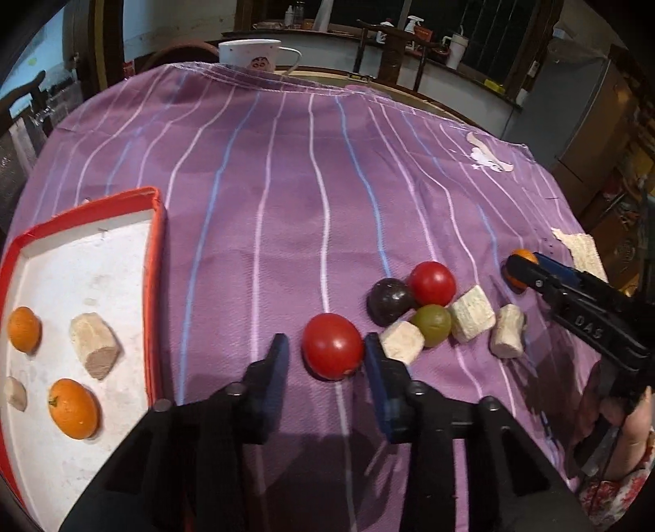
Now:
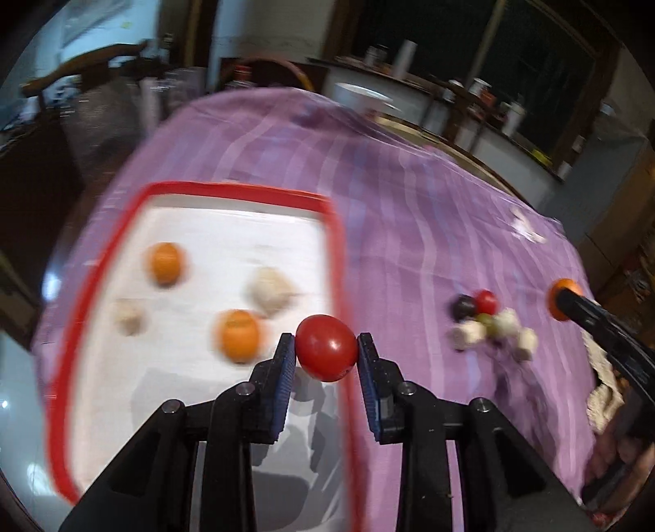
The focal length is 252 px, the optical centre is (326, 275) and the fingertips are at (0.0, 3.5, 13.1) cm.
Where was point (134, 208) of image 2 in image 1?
[4, 271]
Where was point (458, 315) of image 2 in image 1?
[385, 317]
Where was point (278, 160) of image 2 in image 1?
[133, 156]
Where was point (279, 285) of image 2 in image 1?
[84, 342]
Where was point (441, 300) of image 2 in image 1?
[359, 293]
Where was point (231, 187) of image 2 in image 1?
[71, 214]
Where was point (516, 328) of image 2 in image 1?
[484, 318]
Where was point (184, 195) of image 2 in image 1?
[41, 239]
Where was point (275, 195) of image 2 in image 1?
[108, 206]
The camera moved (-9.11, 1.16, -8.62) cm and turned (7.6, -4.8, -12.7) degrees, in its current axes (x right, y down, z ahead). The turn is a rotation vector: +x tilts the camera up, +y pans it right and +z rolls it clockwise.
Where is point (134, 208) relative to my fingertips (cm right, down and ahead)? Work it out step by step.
Same point in image 1: (4, 271)
Lens distortion: too large to triangulate
Depth by eye ≈ 19.0 cm
Right of the camera ≈ -19.1 cm
Down from the camera ≈ -6.6 cm
From the fingertips = (right, down, depth) − fingertips = (-19.1, -6.6, 19.0) − (0.0, 3.5, 13.1) = (-19.1, -10.1, 5.9) cm
Is that point where the fingertips would close? no
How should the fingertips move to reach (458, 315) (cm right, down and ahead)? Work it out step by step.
Same point in image 1: (385, 317)
Lens distortion: too large to triangulate
Depth by eye ≈ 22.1 cm
Right of the camera ≈ 12.9 cm
Down from the camera ≈ 4.0 cm
From the fingertips = (right, down, depth) − fingertips = (12.9, 4.0, 22.1) − (0.0, 3.5, 13.1) = (12.9, 0.5, 9.0) cm
Is that point where the fingertips would close? no
